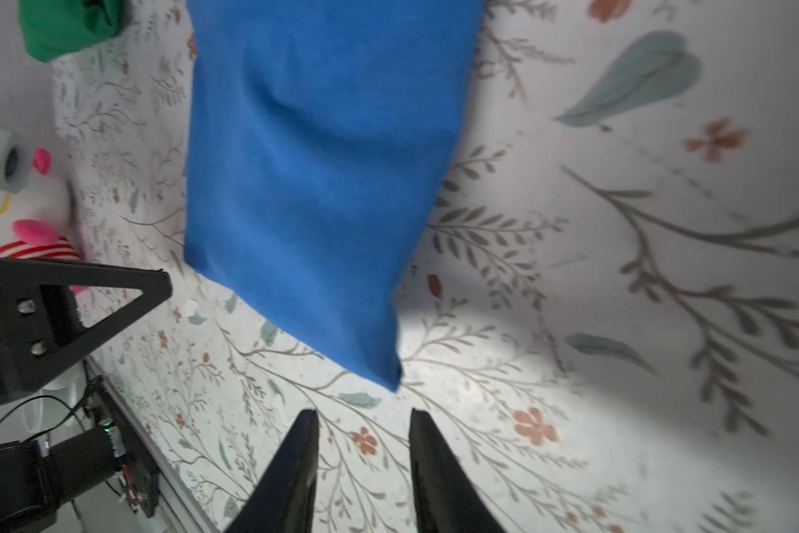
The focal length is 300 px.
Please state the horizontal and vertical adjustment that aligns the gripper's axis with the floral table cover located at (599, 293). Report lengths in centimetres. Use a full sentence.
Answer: To center the floral table cover located at (599, 293) on the tool axis, the gripper moves 8.0cm to the right and 3.2cm up.
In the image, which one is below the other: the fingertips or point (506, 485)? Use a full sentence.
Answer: In the image, point (506, 485) is below the fingertips.
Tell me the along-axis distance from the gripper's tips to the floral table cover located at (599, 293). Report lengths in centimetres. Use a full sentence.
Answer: The floral table cover located at (599, 293) lies ahead of the gripper tips, along the gripper axis, by 2.2cm.
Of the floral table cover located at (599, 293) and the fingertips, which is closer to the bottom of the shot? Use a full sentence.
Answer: The fingertips are nearer the bottom of the shot than the floral table cover located at (599, 293).
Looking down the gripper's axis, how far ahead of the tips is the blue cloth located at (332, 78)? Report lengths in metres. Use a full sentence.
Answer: The gripper's remaining advance to be level with the blue cloth located at (332, 78) is 0.076m.
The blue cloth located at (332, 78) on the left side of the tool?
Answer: Yes
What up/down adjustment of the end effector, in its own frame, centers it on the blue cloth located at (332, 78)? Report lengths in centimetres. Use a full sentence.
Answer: The up/down offset of the blue cloth located at (332, 78) from the tool axis, in the gripper's own frame, is 9.3cm up.
